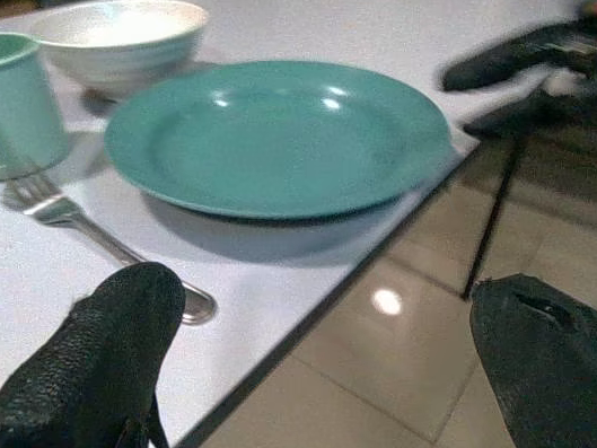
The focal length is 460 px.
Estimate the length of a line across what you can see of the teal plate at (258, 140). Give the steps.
Physical size ≈ 21.6 cm
Opposite edges: (105, 145), (448, 134)
Size in the image = √((448 − 105)² + (145 − 134)²) = 343 px
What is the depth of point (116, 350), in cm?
7.0
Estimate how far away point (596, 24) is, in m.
0.255
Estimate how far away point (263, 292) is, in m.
0.232
